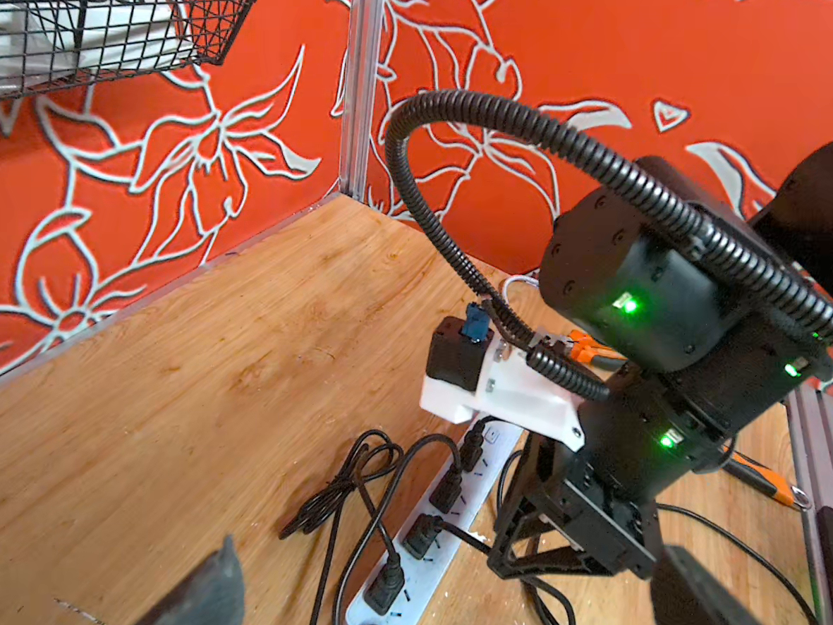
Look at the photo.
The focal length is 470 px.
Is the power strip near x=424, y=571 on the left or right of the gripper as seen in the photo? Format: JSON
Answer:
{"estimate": "left"}
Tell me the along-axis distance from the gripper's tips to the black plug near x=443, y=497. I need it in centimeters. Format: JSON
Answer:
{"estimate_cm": 23.0}
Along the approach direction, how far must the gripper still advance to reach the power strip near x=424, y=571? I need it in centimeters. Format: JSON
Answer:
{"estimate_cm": 17.4}
